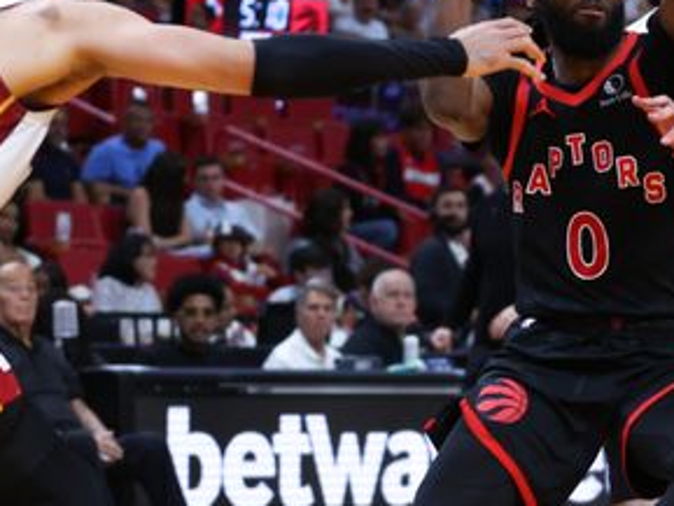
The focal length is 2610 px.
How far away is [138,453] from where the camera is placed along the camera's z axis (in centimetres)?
1212

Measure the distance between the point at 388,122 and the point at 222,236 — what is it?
351 cm

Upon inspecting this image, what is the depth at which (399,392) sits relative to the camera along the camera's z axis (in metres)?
13.3

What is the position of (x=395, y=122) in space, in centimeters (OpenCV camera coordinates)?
(43, -96, 1920)

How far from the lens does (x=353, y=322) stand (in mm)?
14868

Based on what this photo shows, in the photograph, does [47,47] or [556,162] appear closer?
[47,47]

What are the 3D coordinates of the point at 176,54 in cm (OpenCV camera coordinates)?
(-30, -37, 489)

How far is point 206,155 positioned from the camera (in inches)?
659

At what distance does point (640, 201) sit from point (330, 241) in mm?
9783

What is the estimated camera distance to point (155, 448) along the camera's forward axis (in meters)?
12.2

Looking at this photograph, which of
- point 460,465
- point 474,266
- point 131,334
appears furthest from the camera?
point 131,334

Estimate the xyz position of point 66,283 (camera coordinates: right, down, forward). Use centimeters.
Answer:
(-150, 17, 1468)

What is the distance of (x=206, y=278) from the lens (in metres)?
13.4

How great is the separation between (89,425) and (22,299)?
0.76 m

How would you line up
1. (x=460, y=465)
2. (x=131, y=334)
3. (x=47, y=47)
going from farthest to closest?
(x=131, y=334) → (x=460, y=465) → (x=47, y=47)

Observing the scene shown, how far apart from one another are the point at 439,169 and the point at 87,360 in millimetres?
5900

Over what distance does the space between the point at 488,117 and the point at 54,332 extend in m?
6.65

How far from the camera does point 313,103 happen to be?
61.8ft

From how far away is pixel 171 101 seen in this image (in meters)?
18.1

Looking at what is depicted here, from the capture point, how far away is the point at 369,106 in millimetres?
19188

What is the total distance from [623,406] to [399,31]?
43.3 ft

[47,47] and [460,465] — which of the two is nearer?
[47,47]

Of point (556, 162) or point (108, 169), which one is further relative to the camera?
point (108, 169)
